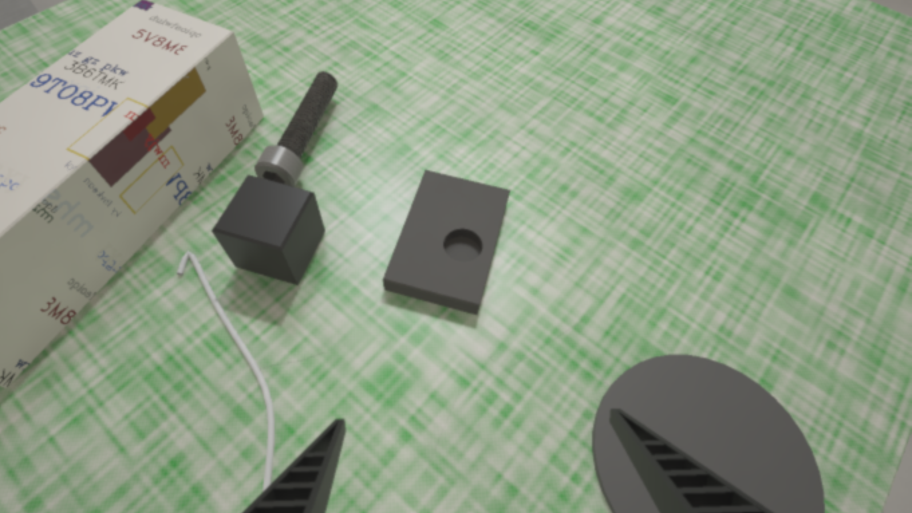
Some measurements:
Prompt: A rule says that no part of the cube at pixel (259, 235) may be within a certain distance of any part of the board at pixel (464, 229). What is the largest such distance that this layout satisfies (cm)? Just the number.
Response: 4.4

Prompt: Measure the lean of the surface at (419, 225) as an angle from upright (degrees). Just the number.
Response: 90

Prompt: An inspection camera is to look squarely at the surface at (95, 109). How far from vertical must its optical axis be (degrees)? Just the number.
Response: 0

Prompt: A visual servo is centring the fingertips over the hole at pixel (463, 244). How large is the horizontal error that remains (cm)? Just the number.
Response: 11.1

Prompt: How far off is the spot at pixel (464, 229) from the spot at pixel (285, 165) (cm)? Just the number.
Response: 10.8

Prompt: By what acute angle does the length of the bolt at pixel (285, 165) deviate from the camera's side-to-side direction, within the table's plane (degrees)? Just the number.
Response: 77

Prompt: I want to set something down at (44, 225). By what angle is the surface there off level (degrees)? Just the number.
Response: 90

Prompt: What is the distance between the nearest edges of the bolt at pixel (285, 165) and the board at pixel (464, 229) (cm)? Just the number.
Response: 7.0

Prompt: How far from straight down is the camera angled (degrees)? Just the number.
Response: 32

